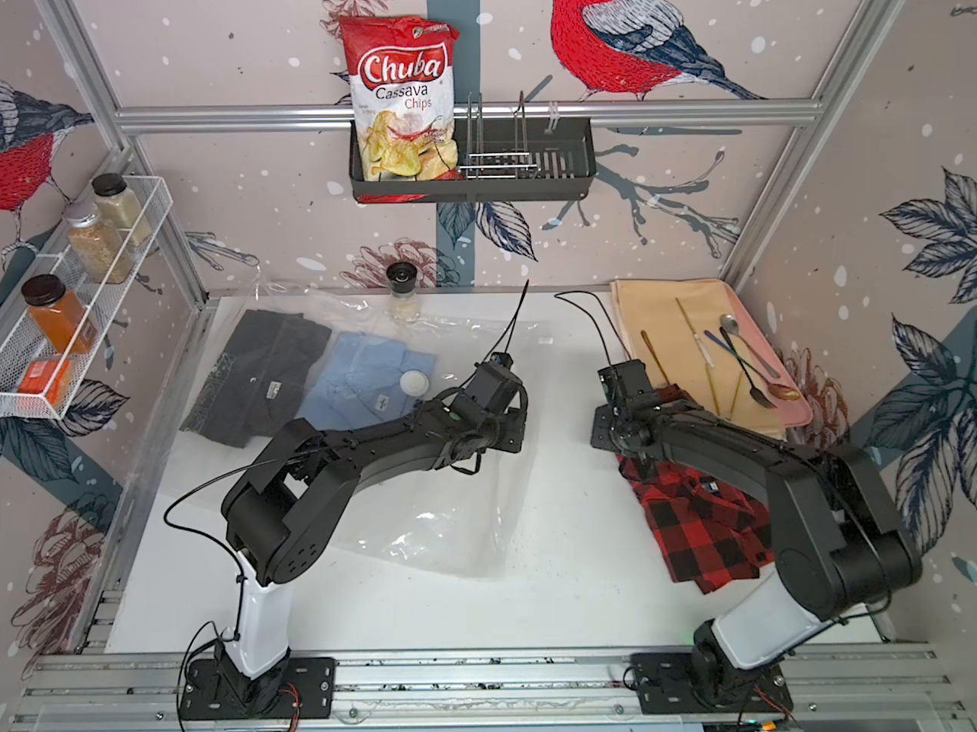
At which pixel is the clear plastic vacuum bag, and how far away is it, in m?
(346, 360), 1.053 m
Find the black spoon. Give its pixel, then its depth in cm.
(757, 397), 105.0 cm
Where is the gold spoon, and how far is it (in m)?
(645, 341), 1.140 m
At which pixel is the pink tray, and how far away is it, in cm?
(783, 394), 103.5 cm
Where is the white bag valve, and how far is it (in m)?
(411, 382), 1.043 m
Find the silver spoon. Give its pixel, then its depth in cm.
(729, 324), 115.7 cm
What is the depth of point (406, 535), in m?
0.872
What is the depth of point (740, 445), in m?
0.566
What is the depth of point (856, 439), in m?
0.908
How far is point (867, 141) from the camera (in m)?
0.969
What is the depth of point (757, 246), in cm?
116.1
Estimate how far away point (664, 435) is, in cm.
66.6
